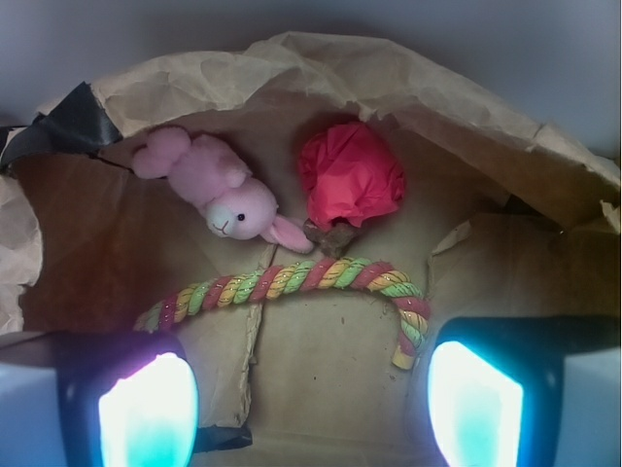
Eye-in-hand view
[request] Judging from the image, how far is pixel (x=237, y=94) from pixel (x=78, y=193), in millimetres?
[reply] 118 mm
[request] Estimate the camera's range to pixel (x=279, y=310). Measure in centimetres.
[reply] 20.9 cm
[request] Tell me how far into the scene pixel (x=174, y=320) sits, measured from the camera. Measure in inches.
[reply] 7.9 in
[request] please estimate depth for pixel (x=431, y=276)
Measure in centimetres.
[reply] 19.6 cm
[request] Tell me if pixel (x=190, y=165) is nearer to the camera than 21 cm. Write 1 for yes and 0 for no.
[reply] 1
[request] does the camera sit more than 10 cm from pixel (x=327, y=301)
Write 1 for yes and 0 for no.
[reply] 1
